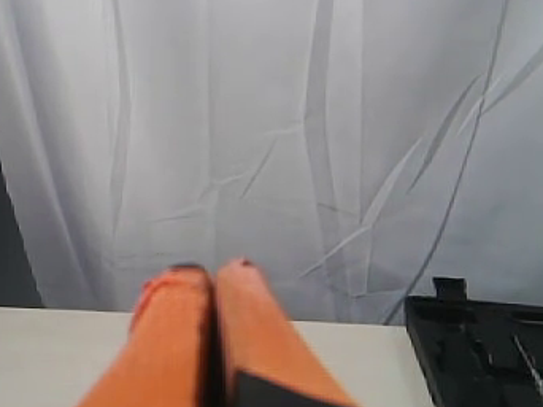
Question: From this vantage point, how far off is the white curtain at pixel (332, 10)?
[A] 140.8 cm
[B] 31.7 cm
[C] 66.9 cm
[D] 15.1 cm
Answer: [C] 66.9 cm

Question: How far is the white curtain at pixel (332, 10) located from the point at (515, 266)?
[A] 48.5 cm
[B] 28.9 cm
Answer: [B] 28.9 cm

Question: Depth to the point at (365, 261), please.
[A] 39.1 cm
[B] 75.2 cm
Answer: [B] 75.2 cm

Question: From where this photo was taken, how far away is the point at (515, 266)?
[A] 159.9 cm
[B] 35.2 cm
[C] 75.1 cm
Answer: [C] 75.1 cm

